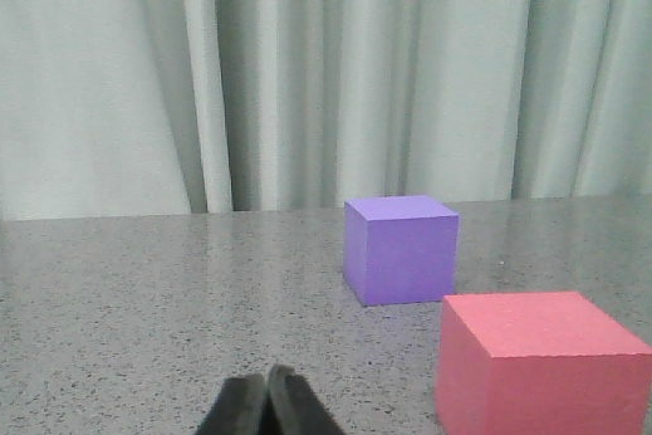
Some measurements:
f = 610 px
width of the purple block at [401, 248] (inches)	3.2
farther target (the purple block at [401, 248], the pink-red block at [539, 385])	purple block
